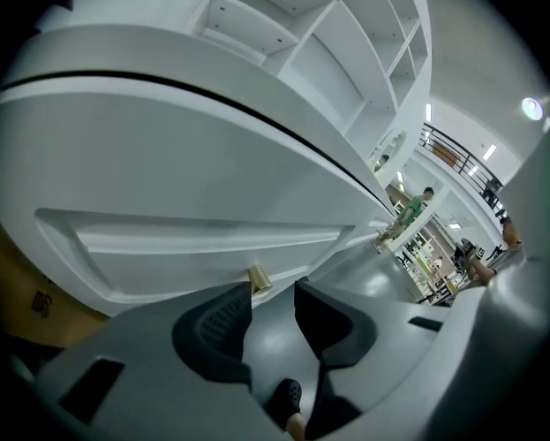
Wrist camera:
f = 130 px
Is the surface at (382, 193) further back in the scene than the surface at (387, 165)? No
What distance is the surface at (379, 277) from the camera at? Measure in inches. 67.0 inches
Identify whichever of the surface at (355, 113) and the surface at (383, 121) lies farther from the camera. The surface at (355, 113)
